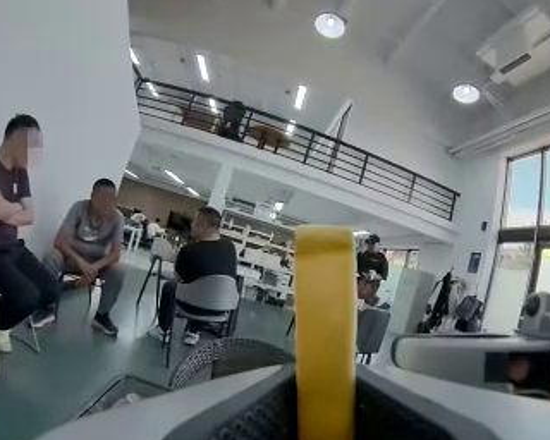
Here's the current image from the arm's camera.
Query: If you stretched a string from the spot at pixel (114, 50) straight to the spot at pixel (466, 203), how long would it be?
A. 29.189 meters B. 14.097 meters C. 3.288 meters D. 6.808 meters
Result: D
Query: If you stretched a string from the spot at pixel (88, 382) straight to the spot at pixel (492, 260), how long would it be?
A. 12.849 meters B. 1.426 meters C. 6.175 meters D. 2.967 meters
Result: C
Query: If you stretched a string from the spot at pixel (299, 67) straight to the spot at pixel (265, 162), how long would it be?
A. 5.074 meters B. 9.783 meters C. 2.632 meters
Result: C
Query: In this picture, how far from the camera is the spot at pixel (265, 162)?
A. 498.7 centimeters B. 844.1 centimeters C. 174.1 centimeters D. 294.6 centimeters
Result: A
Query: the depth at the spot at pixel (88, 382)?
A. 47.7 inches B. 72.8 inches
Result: A
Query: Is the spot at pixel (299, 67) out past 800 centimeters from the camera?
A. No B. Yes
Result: A
